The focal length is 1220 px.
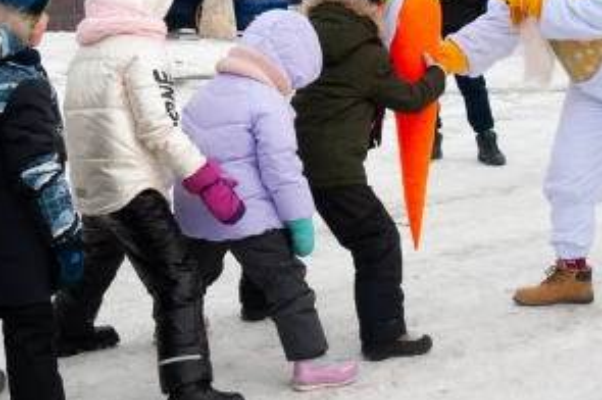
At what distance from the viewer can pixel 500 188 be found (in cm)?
780

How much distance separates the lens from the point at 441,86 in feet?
15.6

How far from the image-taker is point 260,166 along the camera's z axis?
164 inches

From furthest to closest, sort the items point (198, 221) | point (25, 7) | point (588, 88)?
point (588, 88)
point (198, 221)
point (25, 7)

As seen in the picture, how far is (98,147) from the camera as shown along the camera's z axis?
3.97m

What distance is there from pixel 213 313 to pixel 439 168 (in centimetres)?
349

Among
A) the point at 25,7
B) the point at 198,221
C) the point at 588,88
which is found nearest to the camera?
the point at 25,7

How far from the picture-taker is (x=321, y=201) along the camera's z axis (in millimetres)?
4553

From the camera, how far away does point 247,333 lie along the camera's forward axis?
5.06m

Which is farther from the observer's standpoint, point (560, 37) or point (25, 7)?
point (560, 37)

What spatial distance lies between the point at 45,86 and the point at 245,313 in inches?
76.8

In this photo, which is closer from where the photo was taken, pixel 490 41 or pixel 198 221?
pixel 198 221

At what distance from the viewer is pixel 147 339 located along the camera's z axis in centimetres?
495

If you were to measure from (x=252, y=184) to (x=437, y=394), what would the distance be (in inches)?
38.5

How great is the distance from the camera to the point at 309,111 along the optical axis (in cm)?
455

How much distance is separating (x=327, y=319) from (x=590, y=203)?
1237mm

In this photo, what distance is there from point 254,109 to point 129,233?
60 centimetres

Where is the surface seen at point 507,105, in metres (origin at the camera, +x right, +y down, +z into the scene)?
(1.89, -0.87, 11.35)

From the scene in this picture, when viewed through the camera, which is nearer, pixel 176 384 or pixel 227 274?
pixel 176 384

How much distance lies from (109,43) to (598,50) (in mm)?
2161

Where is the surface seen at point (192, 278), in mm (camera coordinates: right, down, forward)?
(-361, 262, 4075)

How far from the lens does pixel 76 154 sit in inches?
159

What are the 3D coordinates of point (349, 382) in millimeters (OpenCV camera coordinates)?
(173, 651, 4415)
